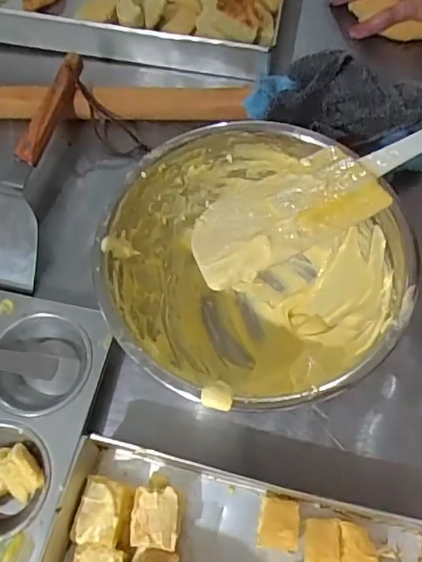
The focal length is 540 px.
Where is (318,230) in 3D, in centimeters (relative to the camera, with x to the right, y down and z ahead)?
(4.4, -2.1, 21.9)

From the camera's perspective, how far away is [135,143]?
0.487m

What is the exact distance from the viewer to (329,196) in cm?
22.7

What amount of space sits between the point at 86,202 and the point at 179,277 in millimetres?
117

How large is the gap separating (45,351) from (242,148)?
210mm

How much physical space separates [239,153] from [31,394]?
22.8cm

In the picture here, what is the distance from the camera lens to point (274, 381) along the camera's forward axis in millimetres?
369

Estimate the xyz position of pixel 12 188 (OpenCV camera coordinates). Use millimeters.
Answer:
(-160, -75, 438)

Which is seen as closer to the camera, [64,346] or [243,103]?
[64,346]

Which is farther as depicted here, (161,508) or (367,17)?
(367,17)

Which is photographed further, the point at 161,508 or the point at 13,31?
the point at 13,31

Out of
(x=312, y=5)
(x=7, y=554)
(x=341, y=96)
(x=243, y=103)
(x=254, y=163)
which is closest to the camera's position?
(x=7, y=554)

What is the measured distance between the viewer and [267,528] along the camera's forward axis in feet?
1.081

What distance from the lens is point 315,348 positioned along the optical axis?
0.374 meters

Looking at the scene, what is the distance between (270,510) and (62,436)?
0.474 feet

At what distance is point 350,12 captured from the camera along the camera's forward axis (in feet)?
1.769

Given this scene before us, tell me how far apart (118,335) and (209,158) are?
0.489ft

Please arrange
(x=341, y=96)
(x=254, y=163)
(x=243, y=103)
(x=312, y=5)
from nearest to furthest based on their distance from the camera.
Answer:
1. (x=254, y=163)
2. (x=341, y=96)
3. (x=243, y=103)
4. (x=312, y=5)

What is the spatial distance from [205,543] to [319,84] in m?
0.356

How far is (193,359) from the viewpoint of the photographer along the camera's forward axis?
1.273 feet

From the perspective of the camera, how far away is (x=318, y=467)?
387 millimetres

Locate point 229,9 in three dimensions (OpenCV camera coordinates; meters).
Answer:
(0.017, -0.239, 0.471)

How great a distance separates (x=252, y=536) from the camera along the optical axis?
0.354 metres
